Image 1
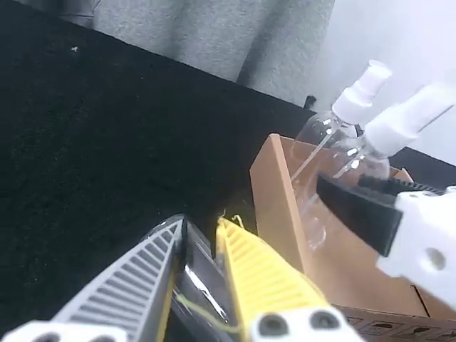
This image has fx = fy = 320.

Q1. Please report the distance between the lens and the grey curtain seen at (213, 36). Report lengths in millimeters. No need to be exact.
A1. about 466 mm

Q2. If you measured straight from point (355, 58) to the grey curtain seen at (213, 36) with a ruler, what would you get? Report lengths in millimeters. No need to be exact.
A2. about 1076 mm

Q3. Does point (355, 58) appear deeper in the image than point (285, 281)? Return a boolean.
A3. true

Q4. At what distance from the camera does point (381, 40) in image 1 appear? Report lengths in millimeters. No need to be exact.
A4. about 1218 mm

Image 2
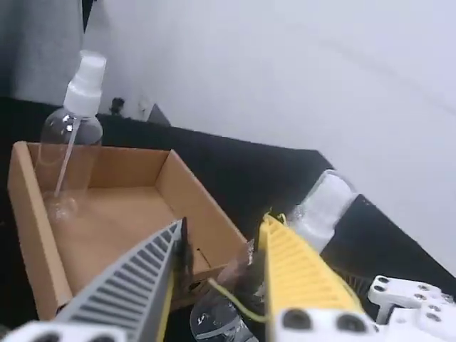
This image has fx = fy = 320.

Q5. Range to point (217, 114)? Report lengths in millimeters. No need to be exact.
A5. about 1105 mm

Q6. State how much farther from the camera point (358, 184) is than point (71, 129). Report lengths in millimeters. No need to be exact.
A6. about 485 mm

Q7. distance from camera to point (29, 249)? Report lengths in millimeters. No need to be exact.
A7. about 226 mm

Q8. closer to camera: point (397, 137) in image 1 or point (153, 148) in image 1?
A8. point (397, 137) in image 1

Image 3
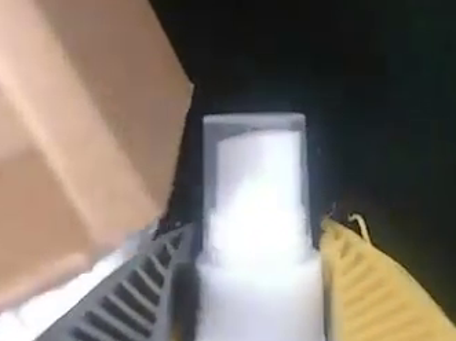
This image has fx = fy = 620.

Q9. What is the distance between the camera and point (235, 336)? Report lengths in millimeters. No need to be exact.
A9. about 112 mm

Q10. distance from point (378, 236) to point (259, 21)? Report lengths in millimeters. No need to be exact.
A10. about 50 mm

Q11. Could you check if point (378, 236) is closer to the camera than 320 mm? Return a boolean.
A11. true

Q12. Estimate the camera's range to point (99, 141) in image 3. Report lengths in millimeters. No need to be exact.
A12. about 68 mm

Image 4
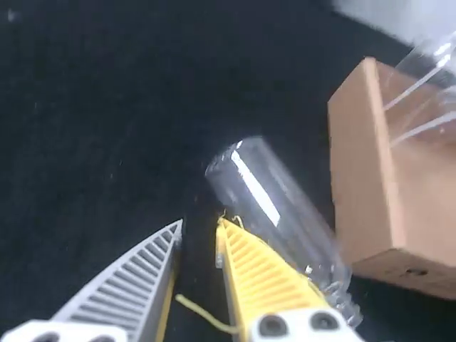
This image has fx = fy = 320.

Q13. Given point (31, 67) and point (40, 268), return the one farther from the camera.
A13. point (31, 67)

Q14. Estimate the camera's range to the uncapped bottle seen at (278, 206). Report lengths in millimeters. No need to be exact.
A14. about 173 mm

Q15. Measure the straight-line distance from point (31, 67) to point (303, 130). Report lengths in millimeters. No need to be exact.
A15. about 196 mm

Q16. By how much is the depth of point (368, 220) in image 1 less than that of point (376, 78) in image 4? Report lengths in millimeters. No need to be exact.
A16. 61 mm

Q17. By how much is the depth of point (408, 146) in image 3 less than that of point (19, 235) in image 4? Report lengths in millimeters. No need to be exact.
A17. 42 mm

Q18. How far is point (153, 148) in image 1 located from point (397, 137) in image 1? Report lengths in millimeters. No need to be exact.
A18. about 193 mm

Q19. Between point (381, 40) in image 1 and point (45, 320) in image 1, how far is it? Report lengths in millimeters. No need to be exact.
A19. about 1373 mm

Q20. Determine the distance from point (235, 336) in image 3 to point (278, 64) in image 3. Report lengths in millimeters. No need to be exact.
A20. about 50 mm

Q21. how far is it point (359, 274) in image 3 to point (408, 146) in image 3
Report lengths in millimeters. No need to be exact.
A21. about 28 mm

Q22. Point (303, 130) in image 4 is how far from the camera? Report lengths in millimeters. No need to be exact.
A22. about 256 mm

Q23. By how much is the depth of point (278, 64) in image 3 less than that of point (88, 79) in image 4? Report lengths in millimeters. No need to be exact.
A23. 100 mm

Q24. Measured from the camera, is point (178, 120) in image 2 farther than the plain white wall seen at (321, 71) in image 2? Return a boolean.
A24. true

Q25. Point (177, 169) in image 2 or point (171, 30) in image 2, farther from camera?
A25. point (171, 30) in image 2

